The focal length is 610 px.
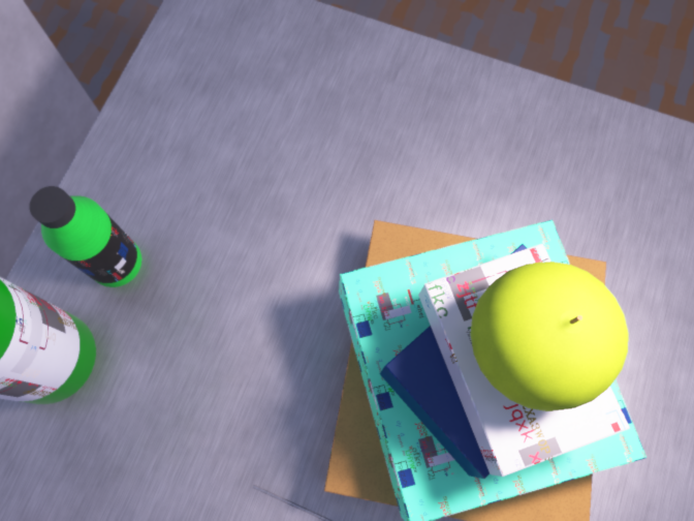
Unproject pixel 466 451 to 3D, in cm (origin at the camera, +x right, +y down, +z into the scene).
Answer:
(7.5, 12.1, 39.0)

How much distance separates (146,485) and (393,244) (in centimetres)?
30.8

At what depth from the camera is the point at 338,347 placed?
0.583 metres

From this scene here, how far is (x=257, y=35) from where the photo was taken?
0.683 m

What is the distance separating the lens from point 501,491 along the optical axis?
1.404ft

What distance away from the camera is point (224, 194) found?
0.626 meters

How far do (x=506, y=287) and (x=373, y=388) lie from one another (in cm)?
15.6

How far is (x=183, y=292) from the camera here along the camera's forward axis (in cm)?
59.5

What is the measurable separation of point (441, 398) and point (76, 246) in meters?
0.310

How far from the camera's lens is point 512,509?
1.578 feet

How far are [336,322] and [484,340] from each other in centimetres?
27.6

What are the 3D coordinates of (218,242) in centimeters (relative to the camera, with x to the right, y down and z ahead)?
(-12.9, -1.8, 61.1)

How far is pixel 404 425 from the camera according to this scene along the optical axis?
43.9cm

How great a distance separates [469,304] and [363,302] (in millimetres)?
101

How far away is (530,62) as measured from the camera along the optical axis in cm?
150.7

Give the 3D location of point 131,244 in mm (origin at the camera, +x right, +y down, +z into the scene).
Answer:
(-204, -15, 575)

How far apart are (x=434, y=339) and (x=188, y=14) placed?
49.3 centimetres

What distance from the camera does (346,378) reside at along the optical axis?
19.94 inches
